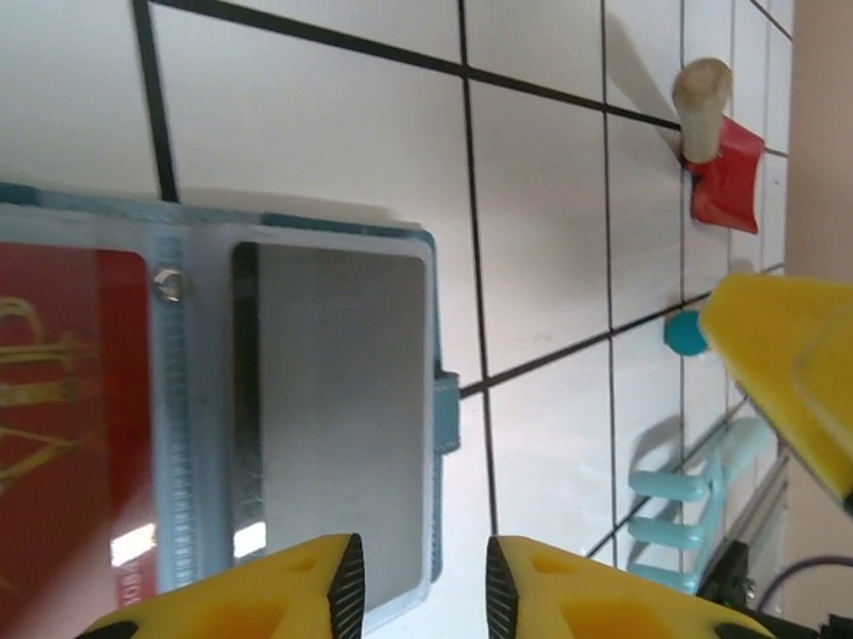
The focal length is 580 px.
**Question:** Please check if the fingers are aligned to the red card located at (53, 429) within 0.029 m. (yes/no)
**Answer:** No

